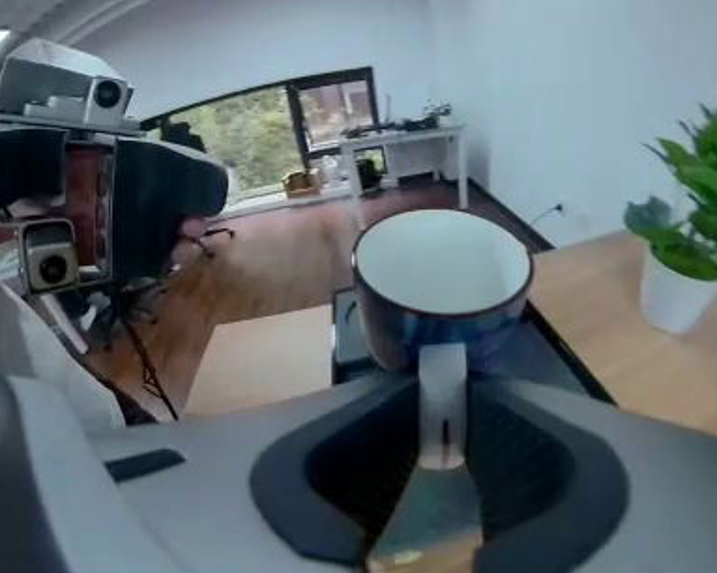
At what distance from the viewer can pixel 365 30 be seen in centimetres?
213.9

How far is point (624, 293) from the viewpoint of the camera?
287 millimetres

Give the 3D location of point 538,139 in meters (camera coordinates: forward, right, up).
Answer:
(1.257, 1.023, 0.846)

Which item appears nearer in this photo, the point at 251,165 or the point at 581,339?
the point at 581,339

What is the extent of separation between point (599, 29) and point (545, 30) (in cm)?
40.6

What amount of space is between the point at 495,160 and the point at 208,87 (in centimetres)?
311.3

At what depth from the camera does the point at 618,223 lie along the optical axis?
852 millimetres

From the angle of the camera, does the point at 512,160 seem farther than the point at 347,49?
No

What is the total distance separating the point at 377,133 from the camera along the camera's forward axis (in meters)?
1.98

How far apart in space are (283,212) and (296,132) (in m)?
0.93

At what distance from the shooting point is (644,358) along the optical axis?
215mm

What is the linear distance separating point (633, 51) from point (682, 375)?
1.15m

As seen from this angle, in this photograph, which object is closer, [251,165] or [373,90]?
[373,90]

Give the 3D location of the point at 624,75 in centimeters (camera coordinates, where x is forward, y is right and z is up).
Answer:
(54.6, 95.8, 76.8)

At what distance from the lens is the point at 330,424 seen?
77 mm

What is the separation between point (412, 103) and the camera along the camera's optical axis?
2.62 meters

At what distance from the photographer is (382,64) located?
2373mm

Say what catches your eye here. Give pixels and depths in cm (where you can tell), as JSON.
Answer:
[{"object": "tray", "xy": [549, 351], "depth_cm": 21.4}, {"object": "blue cup", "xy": [440, 279]}]
